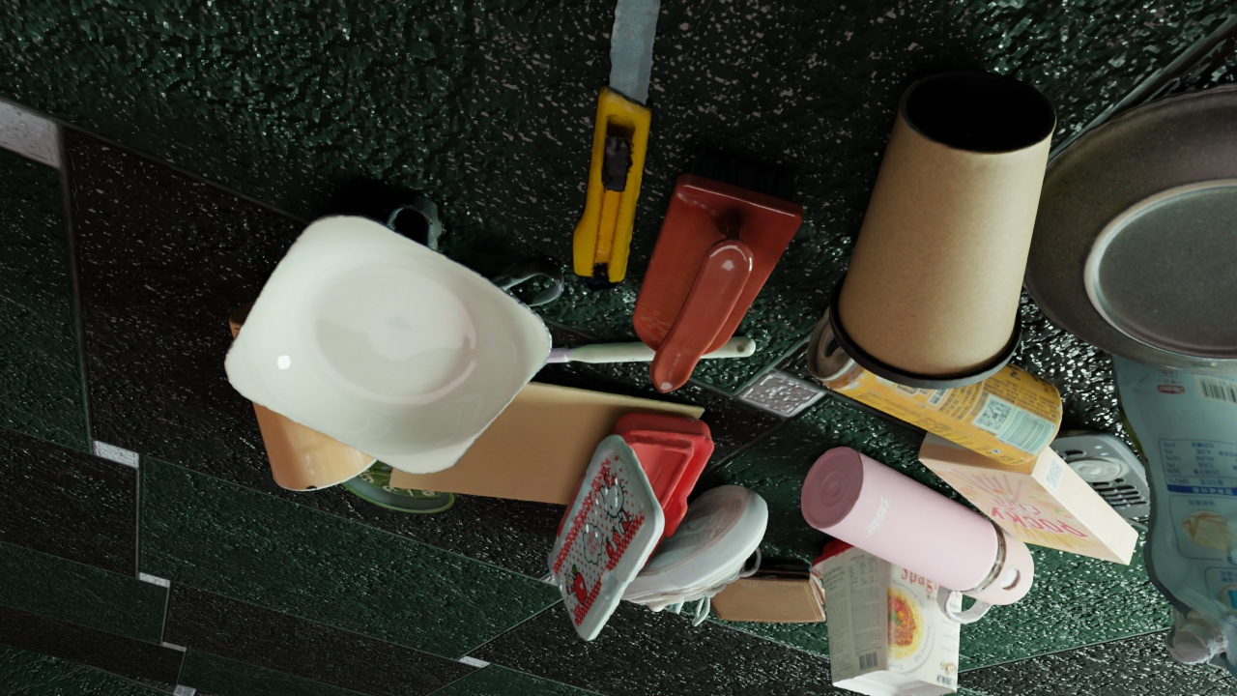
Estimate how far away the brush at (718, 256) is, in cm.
47.8
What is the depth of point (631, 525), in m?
0.627
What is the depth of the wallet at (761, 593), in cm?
90.4
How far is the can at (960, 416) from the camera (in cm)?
52.3
